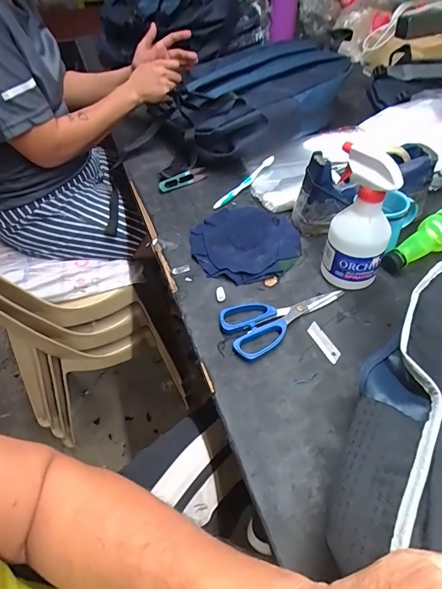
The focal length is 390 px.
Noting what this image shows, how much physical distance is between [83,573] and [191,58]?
35.78 inches

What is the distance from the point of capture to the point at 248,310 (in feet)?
1.724

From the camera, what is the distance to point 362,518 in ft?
0.939

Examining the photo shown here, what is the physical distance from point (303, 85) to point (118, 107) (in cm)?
38.0

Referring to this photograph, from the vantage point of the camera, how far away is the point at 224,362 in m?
0.485

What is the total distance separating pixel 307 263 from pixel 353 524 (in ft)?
1.262

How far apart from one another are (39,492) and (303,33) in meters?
1.495

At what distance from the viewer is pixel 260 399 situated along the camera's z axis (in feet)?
1.478

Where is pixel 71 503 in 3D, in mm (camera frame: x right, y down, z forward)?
(-115, 160, 297)

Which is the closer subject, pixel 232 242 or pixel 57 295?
pixel 232 242

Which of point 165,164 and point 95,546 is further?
point 165,164

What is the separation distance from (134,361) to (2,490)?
1.102 metres

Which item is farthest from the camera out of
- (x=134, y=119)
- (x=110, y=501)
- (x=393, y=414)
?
(x=134, y=119)

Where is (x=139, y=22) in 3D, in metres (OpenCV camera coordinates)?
(-0.214, -0.715, 1.019)

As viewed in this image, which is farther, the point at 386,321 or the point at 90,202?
the point at 90,202

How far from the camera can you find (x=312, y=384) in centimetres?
46.1

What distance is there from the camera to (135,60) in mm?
830

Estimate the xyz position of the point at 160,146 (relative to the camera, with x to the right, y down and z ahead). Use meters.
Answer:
(-0.130, -0.315, 0.828)

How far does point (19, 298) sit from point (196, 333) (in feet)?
1.428

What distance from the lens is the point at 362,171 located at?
0.465 metres

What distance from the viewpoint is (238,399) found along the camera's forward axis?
453 millimetres

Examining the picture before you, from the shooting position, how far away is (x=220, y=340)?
0.501m

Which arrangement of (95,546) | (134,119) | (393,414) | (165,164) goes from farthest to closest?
(134,119) > (165,164) > (393,414) > (95,546)
